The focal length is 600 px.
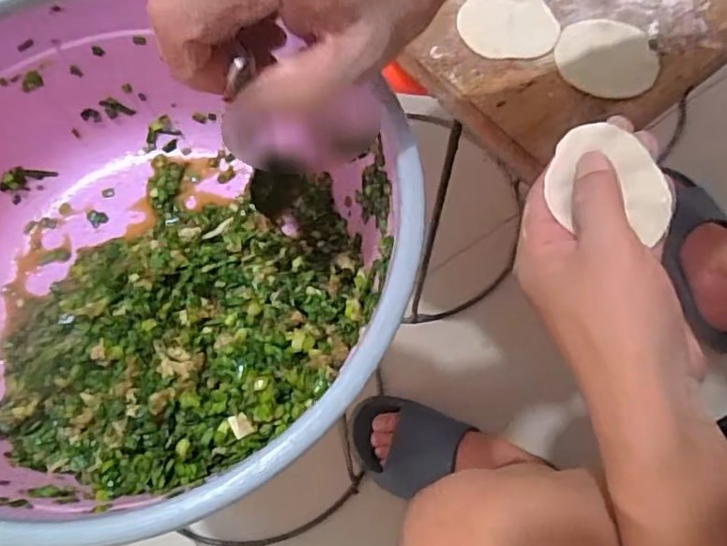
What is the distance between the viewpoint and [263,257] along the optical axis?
0.33m

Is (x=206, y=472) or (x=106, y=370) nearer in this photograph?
(x=206, y=472)

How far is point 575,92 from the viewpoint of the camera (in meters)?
0.40

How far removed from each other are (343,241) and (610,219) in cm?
14.3

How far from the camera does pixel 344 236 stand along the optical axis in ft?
1.16

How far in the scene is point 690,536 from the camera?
0.25m

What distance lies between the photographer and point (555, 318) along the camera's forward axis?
291 millimetres

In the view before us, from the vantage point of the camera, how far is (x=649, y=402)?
0.27 metres

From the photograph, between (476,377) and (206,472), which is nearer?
(206,472)

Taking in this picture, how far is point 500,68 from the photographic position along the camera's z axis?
0.41 meters

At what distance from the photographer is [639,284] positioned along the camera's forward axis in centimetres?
27.9

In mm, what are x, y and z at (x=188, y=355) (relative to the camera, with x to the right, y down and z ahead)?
(-88, 41, 289)

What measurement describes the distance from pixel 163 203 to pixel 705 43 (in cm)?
37.5

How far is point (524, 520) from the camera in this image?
0.28 m

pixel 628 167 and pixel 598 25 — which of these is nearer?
pixel 628 167

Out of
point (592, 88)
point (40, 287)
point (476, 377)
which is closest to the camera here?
point (40, 287)

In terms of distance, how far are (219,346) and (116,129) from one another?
190mm

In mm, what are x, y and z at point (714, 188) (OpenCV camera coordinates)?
(633, -150, 1122)

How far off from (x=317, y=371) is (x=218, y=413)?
5.7 centimetres

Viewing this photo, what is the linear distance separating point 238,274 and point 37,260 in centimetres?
15.0

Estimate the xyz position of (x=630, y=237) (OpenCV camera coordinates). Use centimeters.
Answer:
(12.3, -1.5, 28.4)

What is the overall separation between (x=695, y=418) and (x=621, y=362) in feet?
0.13

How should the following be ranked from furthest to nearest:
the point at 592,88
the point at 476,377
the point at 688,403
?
the point at 476,377
the point at 592,88
the point at 688,403
